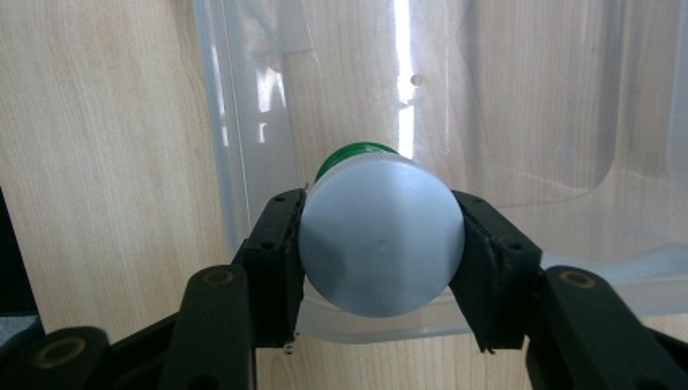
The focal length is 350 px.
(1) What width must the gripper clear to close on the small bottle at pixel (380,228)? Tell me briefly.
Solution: 1.6 inches, roughly.
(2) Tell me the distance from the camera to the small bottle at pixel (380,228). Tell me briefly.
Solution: 3.3 inches.
